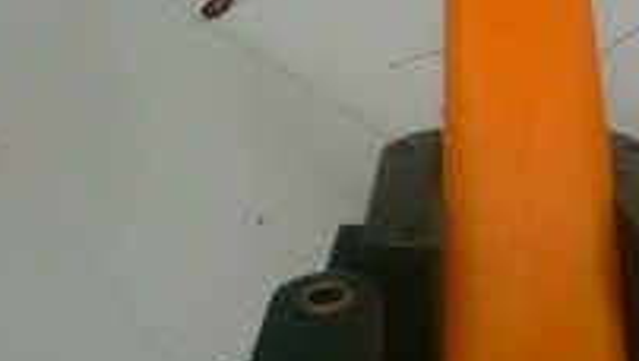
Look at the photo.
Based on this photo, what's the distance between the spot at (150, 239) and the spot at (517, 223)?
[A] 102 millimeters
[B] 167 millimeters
[B] 167 millimeters
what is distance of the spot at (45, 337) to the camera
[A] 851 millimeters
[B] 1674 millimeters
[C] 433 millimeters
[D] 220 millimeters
[D] 220 millimeters
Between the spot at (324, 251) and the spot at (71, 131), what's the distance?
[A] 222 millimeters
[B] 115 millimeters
[B] 115 millimeters
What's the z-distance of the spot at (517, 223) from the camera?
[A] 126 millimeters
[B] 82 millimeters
[B] 82 millimeters
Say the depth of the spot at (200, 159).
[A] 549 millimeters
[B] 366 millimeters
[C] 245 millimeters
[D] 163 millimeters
[C] 245 millimeters
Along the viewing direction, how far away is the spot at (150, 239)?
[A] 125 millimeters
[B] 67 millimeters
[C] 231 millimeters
[C] 231 millimeters
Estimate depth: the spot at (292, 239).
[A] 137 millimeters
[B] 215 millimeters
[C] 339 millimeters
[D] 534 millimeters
[B] 215 millimeters
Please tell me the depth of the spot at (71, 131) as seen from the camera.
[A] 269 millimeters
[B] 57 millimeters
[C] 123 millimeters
[A] 269 millimeters
